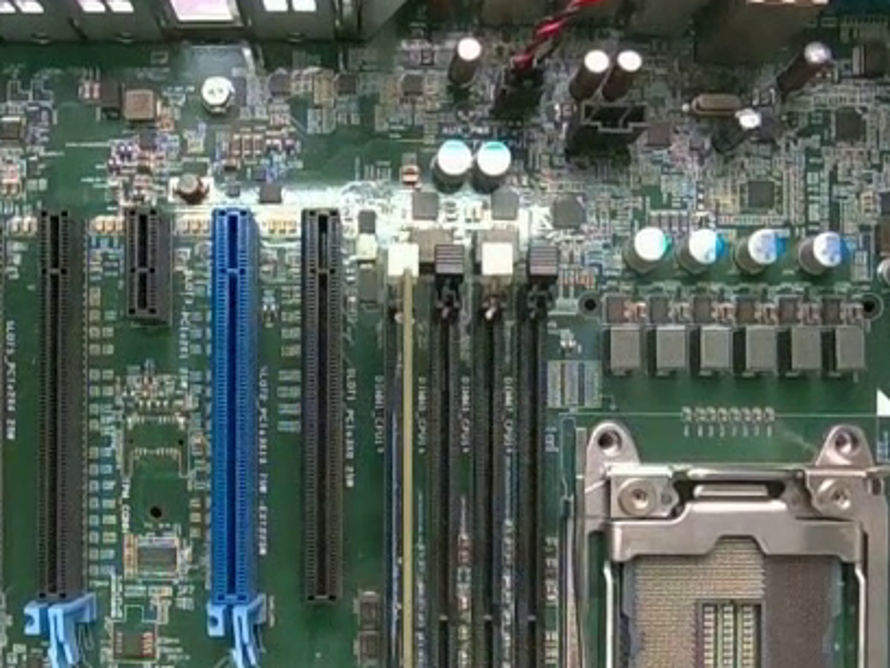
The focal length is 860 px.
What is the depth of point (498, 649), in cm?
20.1
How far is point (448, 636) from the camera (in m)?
0.201
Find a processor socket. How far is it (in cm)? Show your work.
Position in the image: (738, 579)
Opposite edges: (600, 641), (888, 641)
Size in the image = 888 - 600 = 288 px
True size ≈ 6.9 cm
Distance from the camera = focal length * true size / size in the image = 860 * 6.9 / 288 = 20.6 cm
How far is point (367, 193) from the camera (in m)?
0.204
